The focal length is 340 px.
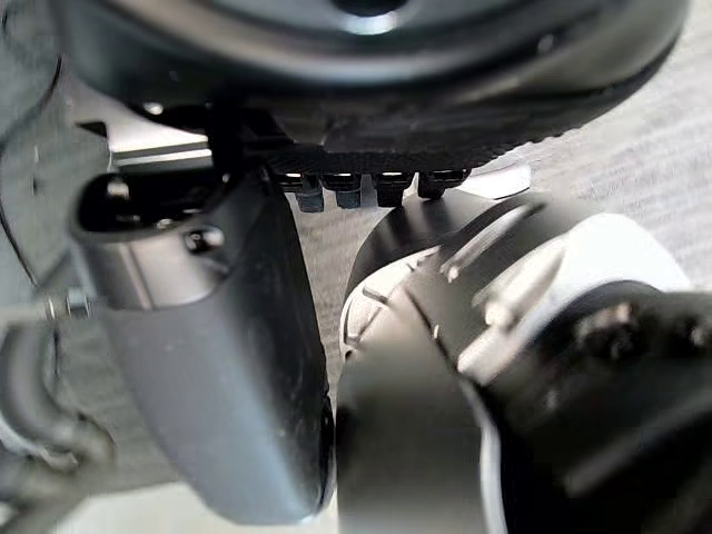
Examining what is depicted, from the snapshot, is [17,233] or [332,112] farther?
[17,233]

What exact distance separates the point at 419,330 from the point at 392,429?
0.027 metres

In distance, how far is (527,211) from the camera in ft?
0.309

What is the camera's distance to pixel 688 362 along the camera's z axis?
0.060m

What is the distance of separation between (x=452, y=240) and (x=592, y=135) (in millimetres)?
612

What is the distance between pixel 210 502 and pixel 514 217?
100mm

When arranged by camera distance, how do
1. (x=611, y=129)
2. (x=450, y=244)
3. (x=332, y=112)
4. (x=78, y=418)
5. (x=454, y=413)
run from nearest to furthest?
(x=332, y=112)
(x=454, y=413)
(x=450, y=244)
(x=78, y=418)
(x=611, y=129)

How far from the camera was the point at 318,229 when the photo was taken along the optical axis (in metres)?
0.636

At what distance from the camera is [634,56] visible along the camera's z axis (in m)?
0.046

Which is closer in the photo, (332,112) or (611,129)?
(332,112)

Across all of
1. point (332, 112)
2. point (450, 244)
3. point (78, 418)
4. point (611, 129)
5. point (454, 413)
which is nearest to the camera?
point (332, 112)

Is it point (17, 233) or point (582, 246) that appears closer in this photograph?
point (582, 246)

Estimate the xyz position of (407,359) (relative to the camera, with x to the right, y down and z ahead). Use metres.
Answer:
(0.013, 0.024, 0.092)

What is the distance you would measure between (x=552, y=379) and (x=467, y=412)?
0.059 ft

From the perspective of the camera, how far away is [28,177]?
65.8 centimetres

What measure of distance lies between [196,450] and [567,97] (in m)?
0.083

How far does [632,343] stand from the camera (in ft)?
0.211

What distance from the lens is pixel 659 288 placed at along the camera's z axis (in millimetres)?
77

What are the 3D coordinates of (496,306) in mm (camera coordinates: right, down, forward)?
(31, 8, 77)

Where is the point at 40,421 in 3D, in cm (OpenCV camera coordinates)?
(-32.9, 15.1, 33.9)

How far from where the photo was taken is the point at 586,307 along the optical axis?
0.236ft

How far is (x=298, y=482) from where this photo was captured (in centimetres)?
7.3

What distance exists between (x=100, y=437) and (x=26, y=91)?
2.184 ft
